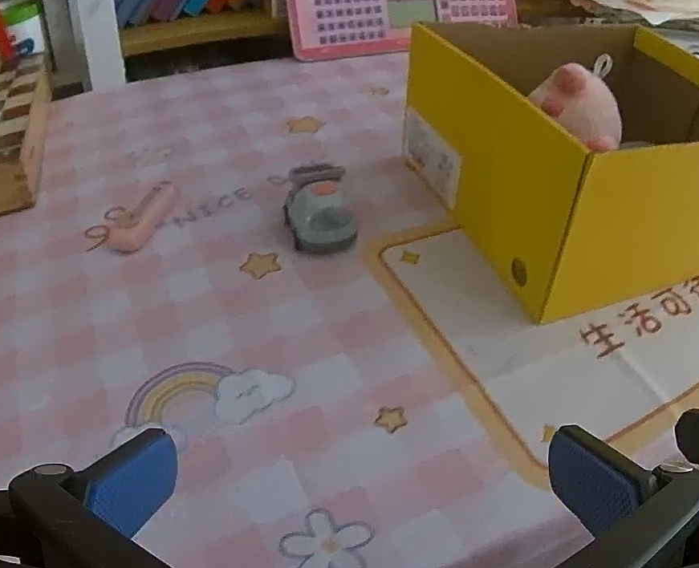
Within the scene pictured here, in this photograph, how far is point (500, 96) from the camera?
1.096 ft

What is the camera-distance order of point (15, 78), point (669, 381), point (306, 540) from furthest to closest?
point (15, 78)
point (669, 381)
point (306, 540)

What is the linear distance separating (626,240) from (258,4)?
574mm

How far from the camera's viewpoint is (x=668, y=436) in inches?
11.19

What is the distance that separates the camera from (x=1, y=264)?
382 mm

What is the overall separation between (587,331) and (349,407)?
154 mm

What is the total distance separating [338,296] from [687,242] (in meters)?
0.231

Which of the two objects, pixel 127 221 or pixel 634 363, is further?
pixel 127 221

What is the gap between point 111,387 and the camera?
1.005 ft

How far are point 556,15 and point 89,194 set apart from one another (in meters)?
0.697

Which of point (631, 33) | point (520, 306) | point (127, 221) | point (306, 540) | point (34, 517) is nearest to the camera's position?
point (34, 517)

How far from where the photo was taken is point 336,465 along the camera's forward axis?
275 millimetres

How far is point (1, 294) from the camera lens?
0.360 meters

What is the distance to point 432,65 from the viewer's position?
0.403 meters

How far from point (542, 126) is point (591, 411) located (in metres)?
0.155

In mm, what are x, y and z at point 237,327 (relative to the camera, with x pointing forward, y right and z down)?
(343, -65, 25)

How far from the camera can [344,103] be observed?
574mm

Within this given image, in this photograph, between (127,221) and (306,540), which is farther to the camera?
(127,221)

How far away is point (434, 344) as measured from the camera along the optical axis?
13.18 inches

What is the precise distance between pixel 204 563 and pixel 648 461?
22.2cm

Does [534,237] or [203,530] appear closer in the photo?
[203,530]

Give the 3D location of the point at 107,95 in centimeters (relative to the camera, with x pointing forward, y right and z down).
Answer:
(59.8, -26.5, -20.6)

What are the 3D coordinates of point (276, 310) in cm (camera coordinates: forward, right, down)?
(35.4, -4.3, 1.5)
